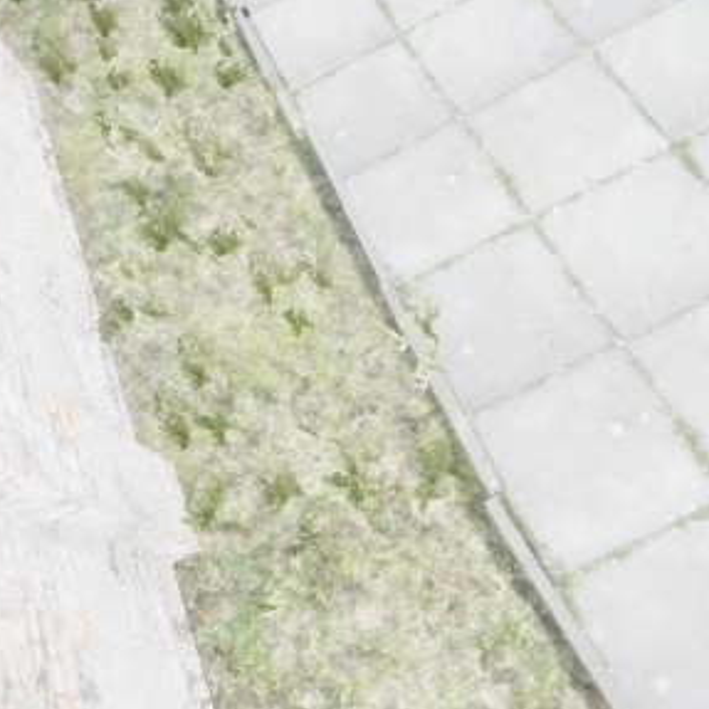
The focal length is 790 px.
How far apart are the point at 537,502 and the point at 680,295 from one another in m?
1.49

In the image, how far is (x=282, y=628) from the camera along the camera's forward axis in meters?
4.64

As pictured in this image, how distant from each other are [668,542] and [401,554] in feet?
4.50

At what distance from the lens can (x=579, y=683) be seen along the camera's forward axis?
4.22m

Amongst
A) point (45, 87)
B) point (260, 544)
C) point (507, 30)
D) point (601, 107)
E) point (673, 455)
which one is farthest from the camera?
point (45, 87)

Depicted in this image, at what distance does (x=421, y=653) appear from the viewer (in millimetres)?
4430

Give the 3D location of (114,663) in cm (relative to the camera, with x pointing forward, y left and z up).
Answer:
(372, 113, -143)

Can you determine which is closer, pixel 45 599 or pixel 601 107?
pixel 45 599

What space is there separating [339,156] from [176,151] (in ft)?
4.16

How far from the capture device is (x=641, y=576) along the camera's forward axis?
4.34 meters

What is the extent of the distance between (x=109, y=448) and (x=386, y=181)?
2.70 m

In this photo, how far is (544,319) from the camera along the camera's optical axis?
16.3 ft

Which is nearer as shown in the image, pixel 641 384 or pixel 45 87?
pixel 641 384

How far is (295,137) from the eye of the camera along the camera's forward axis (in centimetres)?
596

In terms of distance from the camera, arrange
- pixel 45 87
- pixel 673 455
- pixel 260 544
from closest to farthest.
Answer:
pixel 673 455 → pixel 260 544 → pixel 45 87

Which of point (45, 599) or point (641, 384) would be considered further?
point (641, 384)

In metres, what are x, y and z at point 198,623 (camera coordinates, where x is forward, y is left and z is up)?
(4.75, 0.94, -1.58)

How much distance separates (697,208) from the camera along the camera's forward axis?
5004 mm

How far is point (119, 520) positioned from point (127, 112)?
11.7 feet

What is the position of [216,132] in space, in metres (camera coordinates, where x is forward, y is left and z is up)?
(5.76, 1.05, 1.68)

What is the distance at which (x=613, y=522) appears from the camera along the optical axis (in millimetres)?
4459

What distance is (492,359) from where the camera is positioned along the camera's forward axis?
4.95 m

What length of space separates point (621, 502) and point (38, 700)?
10.0 ft
